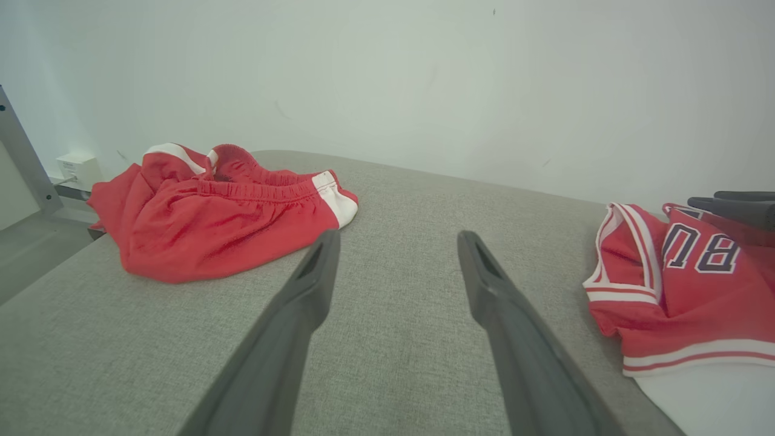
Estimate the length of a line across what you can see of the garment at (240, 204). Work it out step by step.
Actual size ~ 24.8 cm
Endpoints: (100, 221), (349, 192)
Apparent size = sqrt((349 - 100)**2 + (221 - 192)**2) = 251 px
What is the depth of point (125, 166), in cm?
74.9
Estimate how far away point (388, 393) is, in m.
0.185
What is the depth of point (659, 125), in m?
0.545
